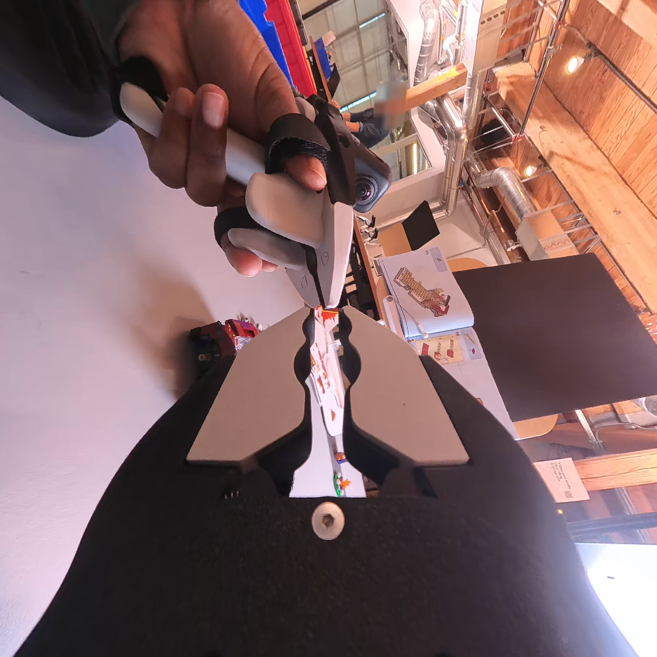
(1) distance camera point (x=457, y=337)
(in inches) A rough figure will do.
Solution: 19 in.
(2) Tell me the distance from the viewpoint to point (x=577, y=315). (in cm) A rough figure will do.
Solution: 51 cm.
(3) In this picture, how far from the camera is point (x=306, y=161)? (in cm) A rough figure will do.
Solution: 14 cm.
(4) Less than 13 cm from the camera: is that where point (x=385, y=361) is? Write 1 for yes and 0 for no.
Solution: 1
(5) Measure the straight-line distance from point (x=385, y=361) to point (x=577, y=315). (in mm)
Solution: 606 mm.
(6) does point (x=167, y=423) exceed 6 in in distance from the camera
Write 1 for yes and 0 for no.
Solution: 0
